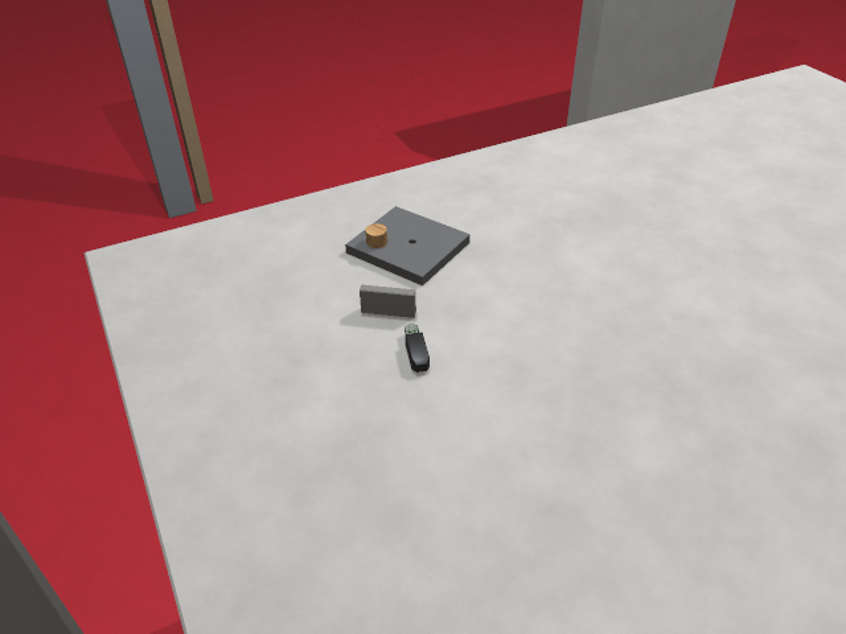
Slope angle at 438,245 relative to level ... 0 degrees
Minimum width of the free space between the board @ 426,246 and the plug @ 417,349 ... 6.8 cm
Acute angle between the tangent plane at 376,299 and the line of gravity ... 1 degree
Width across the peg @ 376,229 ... 2.2 cm
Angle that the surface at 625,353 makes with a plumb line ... 90 degrees
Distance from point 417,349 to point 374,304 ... 7.4 cm
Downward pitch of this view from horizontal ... 41 degrees
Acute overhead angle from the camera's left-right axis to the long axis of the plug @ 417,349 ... 79 degrees
